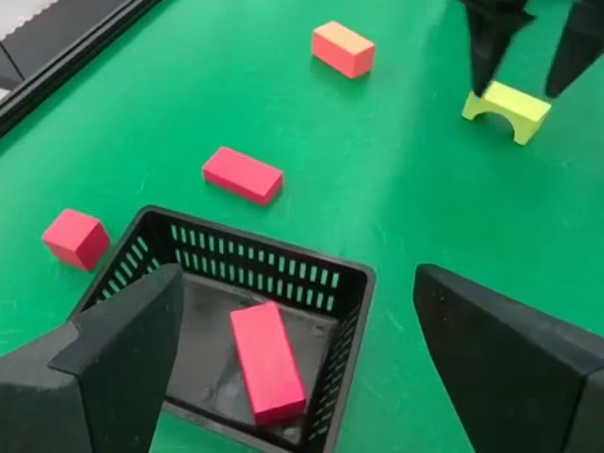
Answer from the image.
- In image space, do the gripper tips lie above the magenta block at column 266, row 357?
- Yes.
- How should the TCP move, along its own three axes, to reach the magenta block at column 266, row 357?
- Left by 0.6cm / down by 12.0cm / forward by 12.6cm.
